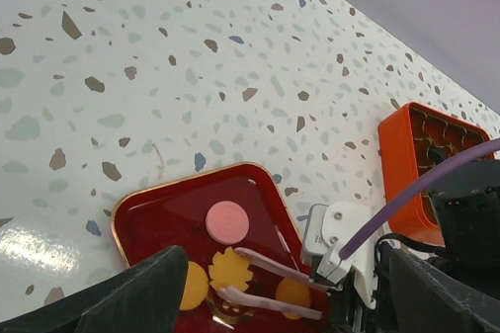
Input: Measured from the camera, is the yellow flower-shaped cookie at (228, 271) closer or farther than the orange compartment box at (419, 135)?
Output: Closer.
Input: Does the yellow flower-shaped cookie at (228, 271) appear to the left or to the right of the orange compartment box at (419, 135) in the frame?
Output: Left.
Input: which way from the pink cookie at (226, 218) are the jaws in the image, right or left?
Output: Right.
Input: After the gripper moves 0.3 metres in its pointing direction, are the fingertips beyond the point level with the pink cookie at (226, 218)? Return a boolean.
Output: True
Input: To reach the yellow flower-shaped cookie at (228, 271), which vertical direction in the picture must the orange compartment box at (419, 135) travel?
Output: Down.
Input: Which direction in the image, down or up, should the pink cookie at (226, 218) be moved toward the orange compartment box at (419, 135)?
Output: Up.
